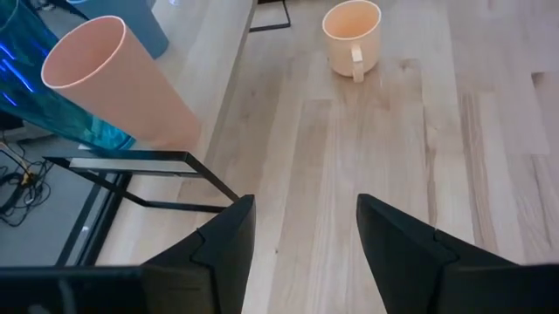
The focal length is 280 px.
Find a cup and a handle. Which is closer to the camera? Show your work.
Cup: pixel (352, 20), depth ~ 45.6 cm
Handle: pixel (355, 49), depth ~ 40.9 cm
Depths: 40.9 < 45.6
Answer: handle
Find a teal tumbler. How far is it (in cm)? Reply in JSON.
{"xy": [30, 100], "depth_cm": 24.9}
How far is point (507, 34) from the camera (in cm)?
44.1
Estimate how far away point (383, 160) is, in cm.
40.1
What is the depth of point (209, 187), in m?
0.46
